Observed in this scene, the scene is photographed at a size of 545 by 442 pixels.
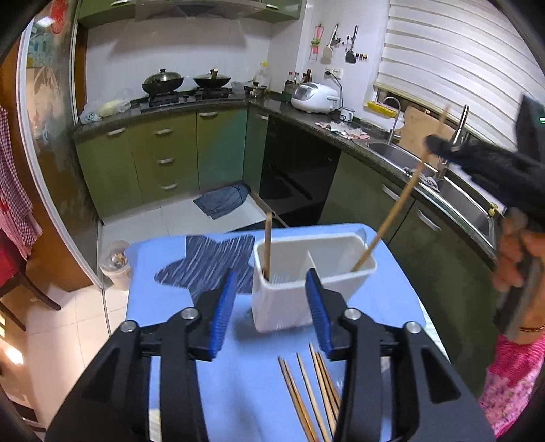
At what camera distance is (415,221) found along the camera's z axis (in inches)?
26.45

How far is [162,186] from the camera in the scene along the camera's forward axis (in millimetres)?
1434

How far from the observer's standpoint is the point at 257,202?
5.711ft

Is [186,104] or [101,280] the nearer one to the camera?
[101,280]

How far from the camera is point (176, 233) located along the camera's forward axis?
1.381m

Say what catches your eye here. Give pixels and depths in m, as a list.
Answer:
- blue table [177,258]: 0.388 m
- white two-compartment holder [280,306]: 0.229 m
- small bin [115,261]: 0.945 m
- dark striped star-shaped mat [211,261]: 0.396 m
- sink [442,183]: 0.752 m

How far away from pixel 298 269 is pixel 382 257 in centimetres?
29.9

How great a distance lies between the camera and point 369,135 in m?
1.026

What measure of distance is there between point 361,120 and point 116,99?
1.801 m

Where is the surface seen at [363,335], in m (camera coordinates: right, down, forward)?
(0.032, 0.039, 0.060)

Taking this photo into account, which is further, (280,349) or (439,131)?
(439,131)

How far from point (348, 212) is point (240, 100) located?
3.692ft

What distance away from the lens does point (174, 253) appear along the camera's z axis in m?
0.396

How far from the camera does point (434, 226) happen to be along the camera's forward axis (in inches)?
23.13

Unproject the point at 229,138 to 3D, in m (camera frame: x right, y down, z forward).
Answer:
(-0.310, -0.653, 1.492)

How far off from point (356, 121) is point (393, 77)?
17.91 inches

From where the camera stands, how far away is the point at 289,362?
0.882ft

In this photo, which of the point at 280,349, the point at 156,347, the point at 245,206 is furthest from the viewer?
the point at 245,206
